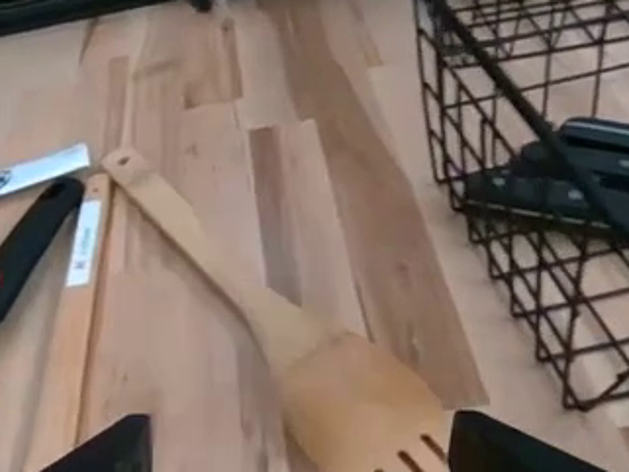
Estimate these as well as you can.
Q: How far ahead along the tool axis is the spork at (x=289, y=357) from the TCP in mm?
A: 174
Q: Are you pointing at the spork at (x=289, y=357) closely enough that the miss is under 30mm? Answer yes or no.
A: no
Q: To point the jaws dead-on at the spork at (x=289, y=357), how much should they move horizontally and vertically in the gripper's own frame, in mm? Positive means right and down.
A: [6, 60]
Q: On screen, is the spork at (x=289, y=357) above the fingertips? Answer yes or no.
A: yes
